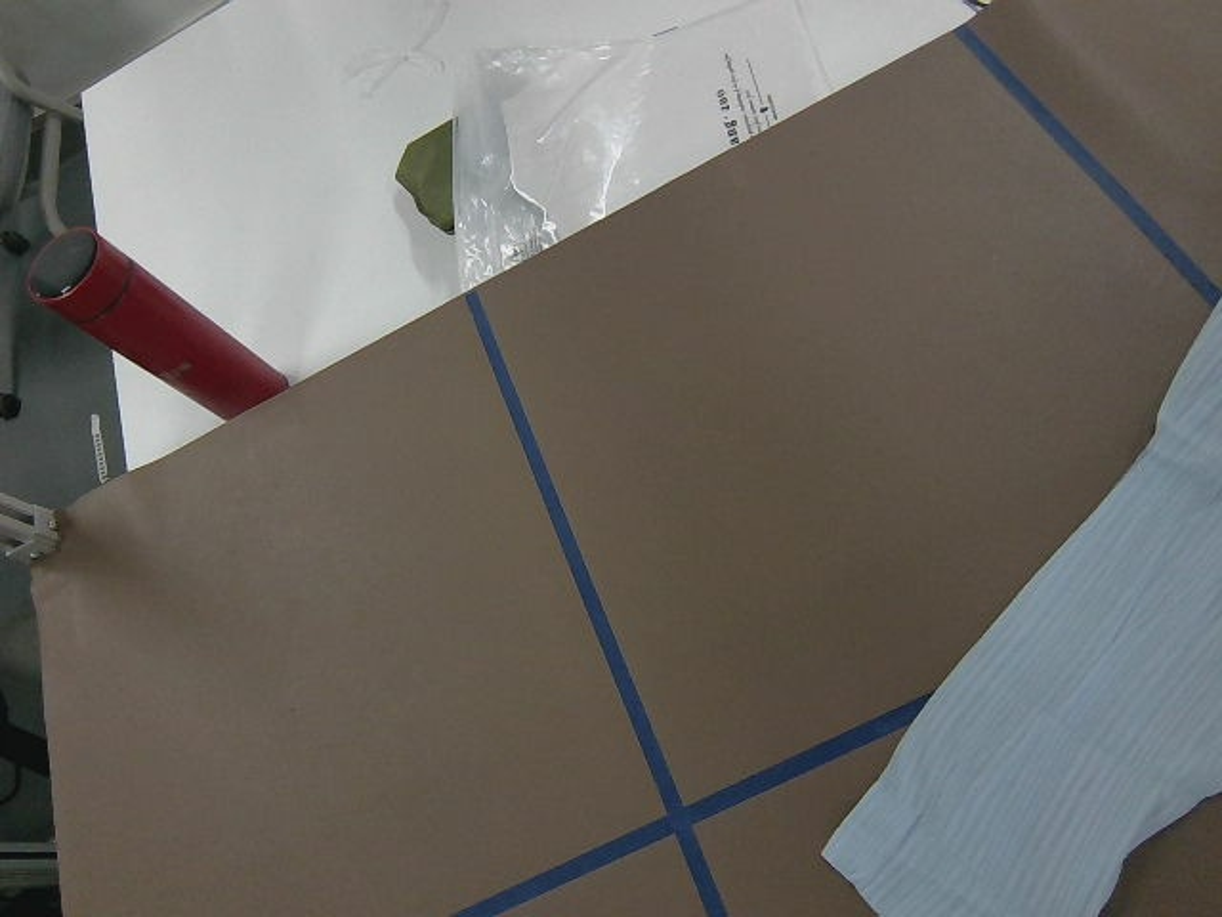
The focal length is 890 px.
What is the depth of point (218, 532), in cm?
64.9
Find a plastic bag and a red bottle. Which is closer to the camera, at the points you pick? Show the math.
Plastic bag: at (569, 132), depth ≈ 80.9 cm
Red bottle: at (83, 277), depth ≈ 62.3 cm
Comparison: 62.3 < 80.9
Closer to the camera: red bottle
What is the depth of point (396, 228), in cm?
86.4
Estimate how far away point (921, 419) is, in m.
0.529
